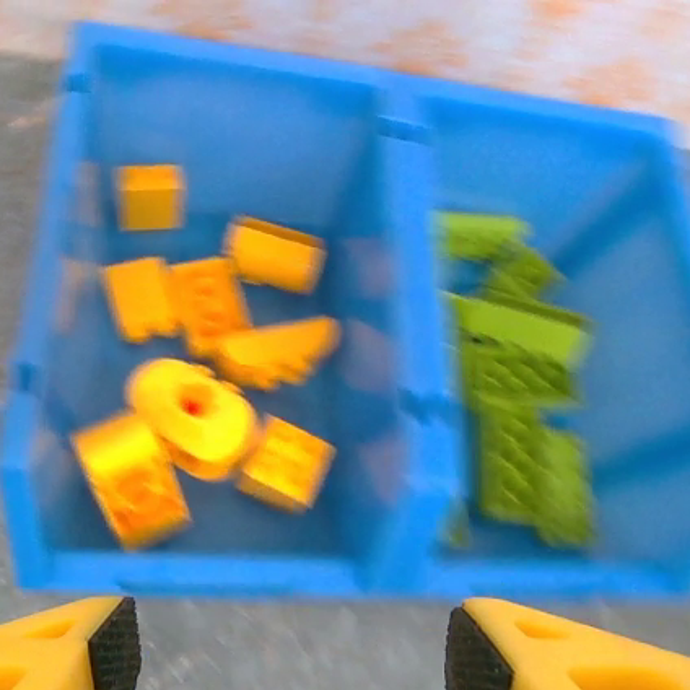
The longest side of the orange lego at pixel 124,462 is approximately 2.3 in.
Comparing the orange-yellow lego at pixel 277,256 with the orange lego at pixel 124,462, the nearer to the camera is the orange lego.
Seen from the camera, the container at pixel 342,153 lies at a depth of 13.4 in.
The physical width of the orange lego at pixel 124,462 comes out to 1.3 in.
